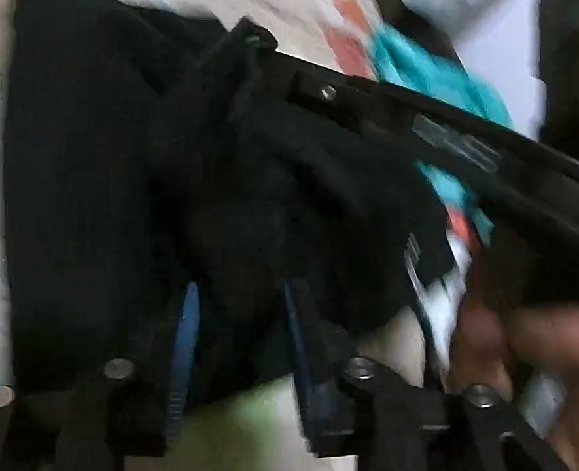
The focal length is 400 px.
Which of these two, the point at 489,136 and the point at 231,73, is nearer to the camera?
the point at 489,136

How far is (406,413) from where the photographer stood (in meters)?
0.07

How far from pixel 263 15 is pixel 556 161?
28.5 cm

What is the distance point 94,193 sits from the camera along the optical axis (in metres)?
0.14

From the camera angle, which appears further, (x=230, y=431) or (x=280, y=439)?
(x=280, y=439)

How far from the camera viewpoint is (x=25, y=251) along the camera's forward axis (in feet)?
0.38

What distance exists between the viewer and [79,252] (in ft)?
0.43

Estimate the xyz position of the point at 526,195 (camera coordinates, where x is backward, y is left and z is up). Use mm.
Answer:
(-79, -54, 7)

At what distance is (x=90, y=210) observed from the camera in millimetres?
137

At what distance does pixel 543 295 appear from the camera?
0.367 feet

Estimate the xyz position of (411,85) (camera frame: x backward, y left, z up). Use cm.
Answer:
(-44.4, -15.1, 17.4)

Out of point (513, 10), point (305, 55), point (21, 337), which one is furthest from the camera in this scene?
point (513, 10)

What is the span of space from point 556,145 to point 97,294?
170 millimetres

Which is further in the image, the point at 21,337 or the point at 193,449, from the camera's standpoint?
the point at 193,449

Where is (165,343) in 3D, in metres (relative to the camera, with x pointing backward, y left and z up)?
(-0.087, 0.028, -0.025)

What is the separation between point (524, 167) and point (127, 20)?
0.18 m

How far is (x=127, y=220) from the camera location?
0.484 feet

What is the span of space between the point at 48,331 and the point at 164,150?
0.282 ft

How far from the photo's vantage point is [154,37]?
17.1 cm

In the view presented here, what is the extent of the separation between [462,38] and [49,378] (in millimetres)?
771

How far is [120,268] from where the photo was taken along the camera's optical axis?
0.459ft

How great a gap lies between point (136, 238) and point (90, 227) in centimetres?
1.9

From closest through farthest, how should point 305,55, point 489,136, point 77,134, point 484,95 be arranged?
point 489,136
point 77,134
point 305,55
point 484,95
